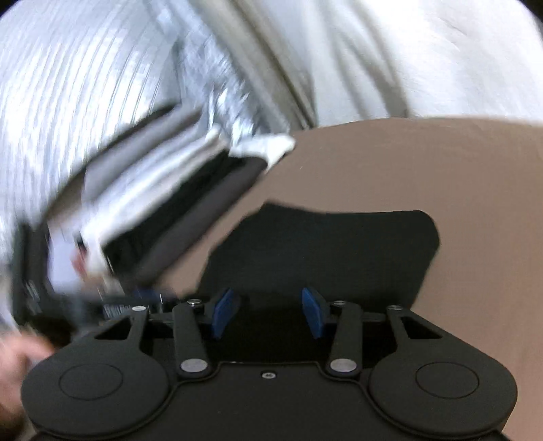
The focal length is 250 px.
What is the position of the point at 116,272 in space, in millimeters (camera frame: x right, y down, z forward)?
(-267, 67, 394)

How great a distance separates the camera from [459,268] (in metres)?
0.151

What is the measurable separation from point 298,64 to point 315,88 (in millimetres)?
430

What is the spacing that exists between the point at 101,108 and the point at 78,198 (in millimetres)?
408

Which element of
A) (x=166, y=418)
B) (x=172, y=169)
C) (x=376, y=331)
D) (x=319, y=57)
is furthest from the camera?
(x=319, y=57)

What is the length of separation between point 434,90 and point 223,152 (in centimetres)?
50.6

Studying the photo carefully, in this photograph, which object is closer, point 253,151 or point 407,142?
point 407,142

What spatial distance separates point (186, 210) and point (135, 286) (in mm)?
161

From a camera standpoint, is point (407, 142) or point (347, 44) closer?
point (407, 142)

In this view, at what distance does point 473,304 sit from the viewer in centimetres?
12.4

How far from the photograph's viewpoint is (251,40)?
92.7 cm

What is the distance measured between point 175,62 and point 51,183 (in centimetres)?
75.2

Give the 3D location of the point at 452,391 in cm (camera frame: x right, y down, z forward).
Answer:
(4.3, 3.6, 3.8)

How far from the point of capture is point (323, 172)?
0.390m

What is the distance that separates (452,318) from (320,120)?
838 millimetres

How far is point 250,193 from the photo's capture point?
46.8 centimetres

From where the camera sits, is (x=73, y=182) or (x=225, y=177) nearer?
(x=225, y=177)

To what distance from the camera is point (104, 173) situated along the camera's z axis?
37.3 centimetres

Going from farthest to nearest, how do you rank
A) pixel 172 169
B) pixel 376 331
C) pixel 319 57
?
1. pixel 319 57
2. pixel 172 169
3. pixel 376 331

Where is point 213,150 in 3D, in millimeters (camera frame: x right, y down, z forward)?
(-103, -167, 476)

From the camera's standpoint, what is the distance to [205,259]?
36.6cm

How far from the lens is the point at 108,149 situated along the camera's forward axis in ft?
2.622

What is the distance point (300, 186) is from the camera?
0.390m
